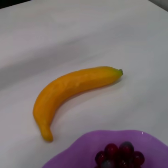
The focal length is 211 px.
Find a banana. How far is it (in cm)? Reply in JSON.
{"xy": [72, 93], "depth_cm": 38.0}
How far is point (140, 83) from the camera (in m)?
0.423
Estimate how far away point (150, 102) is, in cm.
39.1
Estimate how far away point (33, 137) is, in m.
0.338
